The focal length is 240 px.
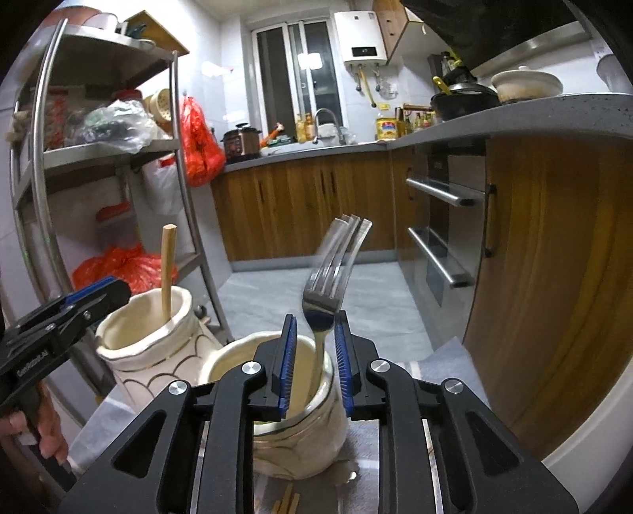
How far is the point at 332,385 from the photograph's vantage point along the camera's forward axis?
117mm

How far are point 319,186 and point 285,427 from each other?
57.57 inches

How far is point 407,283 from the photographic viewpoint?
4.275 feet

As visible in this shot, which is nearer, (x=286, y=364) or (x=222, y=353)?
(x=286, y=364)

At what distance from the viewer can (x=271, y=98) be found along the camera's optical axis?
1.820 metres

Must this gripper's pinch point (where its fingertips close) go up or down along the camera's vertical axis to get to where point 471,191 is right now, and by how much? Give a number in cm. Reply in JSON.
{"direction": "up", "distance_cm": 19.4}

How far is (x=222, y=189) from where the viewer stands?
1514 mm

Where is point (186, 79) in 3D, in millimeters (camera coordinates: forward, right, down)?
(1097, -866, -1202)

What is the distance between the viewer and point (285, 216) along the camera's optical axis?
155.1cm

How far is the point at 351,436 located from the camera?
16.3cm

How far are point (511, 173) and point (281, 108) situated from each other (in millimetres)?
2078

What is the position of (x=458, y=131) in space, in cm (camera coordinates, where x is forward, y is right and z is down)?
(41.1, 30.8, -28.3)

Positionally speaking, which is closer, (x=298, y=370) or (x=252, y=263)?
(x=298, y=370)

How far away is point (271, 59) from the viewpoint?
164.7 cm

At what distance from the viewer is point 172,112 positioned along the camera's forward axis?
2.045 ft

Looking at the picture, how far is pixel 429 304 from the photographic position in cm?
87.4

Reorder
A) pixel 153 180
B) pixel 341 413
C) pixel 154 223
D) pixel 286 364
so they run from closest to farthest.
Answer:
pixel 286 364
pixel 341 413
pixel 153 180
pixel 154 223

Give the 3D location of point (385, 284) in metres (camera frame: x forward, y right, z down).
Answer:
(1.372, 0.397, 0.130)

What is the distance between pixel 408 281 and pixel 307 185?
32.53 inches

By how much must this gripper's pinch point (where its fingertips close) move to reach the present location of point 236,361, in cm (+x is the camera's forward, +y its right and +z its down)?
(1.9, -5.5, 3.0)

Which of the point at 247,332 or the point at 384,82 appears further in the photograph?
the point at 384,82

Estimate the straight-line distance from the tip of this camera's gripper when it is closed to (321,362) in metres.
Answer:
0.021

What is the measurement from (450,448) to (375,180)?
4.916 feet

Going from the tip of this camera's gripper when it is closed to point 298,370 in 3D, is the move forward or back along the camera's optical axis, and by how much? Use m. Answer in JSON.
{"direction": "forward", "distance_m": 0.020}

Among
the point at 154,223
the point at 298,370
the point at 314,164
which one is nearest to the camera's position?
the point at 298,370

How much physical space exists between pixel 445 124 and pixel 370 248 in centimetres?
115.1

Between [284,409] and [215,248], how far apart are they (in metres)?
1.674
